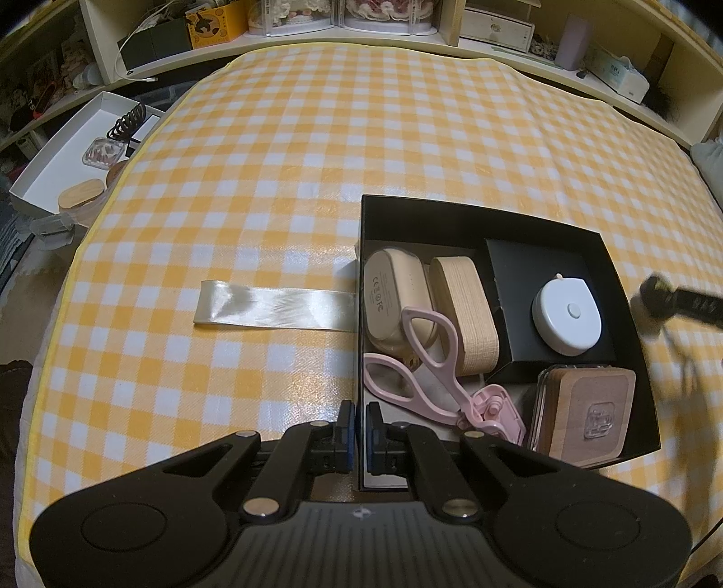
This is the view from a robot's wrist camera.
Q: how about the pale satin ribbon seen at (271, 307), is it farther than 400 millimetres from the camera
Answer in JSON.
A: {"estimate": false}
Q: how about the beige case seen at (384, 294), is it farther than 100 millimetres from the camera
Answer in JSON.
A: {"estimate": true}
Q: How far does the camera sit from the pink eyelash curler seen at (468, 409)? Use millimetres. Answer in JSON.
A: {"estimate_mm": 193}
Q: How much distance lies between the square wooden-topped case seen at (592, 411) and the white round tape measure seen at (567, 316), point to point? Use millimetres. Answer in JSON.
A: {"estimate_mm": 63}
